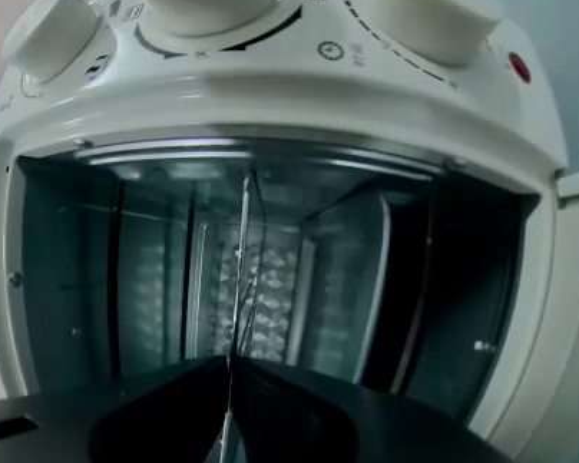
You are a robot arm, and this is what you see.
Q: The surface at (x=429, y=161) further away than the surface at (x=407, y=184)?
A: no
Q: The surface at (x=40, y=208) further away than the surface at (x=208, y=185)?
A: no
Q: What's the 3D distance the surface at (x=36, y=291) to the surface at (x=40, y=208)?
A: My estimate is 4.1 cm.
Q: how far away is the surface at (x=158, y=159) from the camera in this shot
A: It's about 7.1 cm away.
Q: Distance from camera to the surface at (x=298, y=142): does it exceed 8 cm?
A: no
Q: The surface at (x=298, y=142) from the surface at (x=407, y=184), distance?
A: Roughly 5.2 cm.
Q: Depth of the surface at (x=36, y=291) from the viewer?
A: The camera is 5.5 cm from the surface at (x=36, y=291).
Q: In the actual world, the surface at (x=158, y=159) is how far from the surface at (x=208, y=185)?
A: Looks like 4.8 cm.
